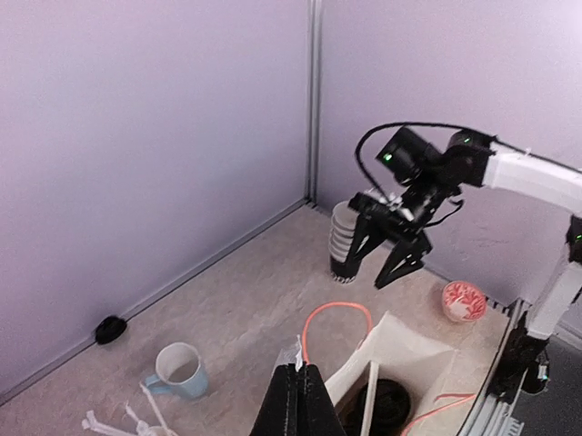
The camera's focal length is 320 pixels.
### Taking depth into account, what's the distance between the surface at (434,95) and the surface at (16,249)? Roughly is fine.
Estimated: 0.93 m.

### Is it the surface at (434,95) or the paper bag near (409,362) that's closer to the camera?
The paper bag near (409,362) sits closer.

### Is the black lid near (380,406) nearer the camera than the surface at (314,103), or is it the reverse?
The black lid near (380,406).

